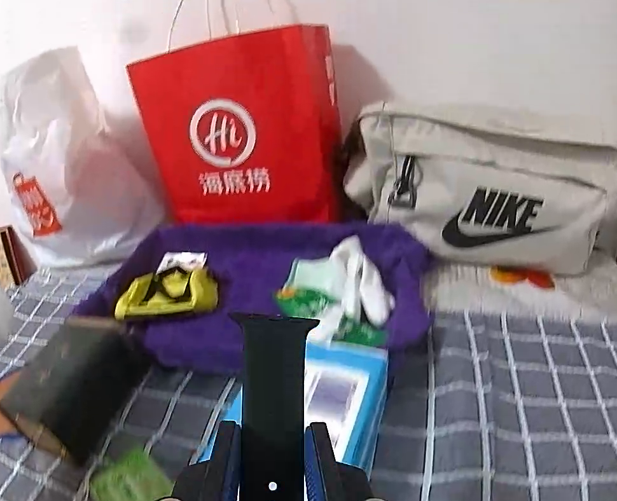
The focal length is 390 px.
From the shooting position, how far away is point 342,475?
0.275 feet

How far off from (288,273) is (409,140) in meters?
0.204

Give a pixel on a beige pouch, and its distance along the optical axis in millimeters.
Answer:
[486,187], 393 millimeters

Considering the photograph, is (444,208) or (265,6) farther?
(265,6)

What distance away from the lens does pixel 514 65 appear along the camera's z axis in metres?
0.438

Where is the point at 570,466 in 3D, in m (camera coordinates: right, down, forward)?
(0.197, 0.141, 0.205)

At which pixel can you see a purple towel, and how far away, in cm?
(265, 258), 47.5 cm

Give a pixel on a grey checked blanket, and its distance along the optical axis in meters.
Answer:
(551, 410), 0.256 meters

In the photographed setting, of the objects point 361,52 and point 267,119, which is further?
point 361,52

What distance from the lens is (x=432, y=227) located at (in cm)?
43.0

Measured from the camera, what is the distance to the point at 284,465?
0.331 feet

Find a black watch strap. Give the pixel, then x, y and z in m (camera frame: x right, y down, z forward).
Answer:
(270,447), at (-0.011, 0.057, 0.104)

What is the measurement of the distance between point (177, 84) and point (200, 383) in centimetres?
34.4

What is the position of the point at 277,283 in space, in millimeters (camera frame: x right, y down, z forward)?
(-34, 36, 428)

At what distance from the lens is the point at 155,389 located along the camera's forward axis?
12.39 inches

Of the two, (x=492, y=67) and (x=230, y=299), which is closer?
(x=230, y=299)

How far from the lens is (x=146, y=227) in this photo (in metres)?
0.529

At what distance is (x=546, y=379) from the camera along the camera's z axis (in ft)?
0.935

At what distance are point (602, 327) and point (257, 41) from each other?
473mm

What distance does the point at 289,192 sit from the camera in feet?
1.550

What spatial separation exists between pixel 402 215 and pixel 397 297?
0.388 ft
